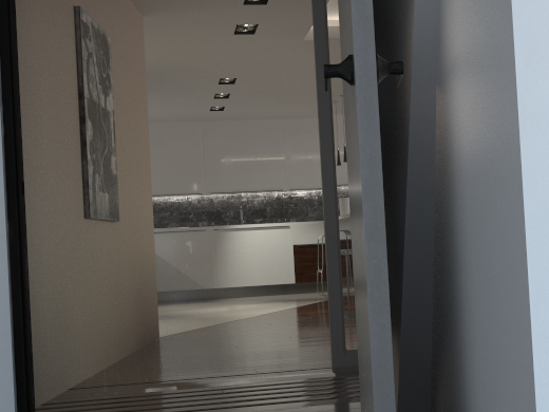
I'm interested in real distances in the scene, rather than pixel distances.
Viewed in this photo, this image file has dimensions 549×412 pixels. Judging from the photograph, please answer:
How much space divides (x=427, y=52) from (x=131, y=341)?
465cm

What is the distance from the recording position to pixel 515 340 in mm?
1205

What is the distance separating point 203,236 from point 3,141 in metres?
10.3

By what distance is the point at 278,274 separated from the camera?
12.9 m

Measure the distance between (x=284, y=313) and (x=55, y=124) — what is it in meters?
4.85

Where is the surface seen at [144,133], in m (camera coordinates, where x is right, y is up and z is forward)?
(-0.98, 0.54, 7.14)

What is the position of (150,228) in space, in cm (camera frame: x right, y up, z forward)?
(-93, -17, 716)

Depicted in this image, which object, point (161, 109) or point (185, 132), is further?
point (185, 132)

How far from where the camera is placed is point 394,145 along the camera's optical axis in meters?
2.24

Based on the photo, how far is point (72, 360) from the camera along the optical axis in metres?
4.74

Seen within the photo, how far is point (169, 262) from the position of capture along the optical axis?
1274 cm

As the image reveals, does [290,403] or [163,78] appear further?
[163,78]

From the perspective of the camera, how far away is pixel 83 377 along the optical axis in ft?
16.2

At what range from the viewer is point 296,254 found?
12.9m

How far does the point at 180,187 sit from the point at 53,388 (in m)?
8.85

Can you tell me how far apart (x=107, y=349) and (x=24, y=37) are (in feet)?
6.57

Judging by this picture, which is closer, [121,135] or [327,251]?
[327,251]

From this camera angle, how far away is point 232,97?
11.4 metres

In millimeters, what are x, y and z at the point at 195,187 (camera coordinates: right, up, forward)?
(-1091, 256, 13186)

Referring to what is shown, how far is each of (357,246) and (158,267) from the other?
1075 cm

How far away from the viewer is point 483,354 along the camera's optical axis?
1494 millimetres

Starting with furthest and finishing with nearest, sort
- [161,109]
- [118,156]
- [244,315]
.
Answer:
1. [161,109]
2. [244,315]
3. [118,156]

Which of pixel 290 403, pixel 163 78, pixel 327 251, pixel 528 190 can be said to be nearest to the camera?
pixel 528 190
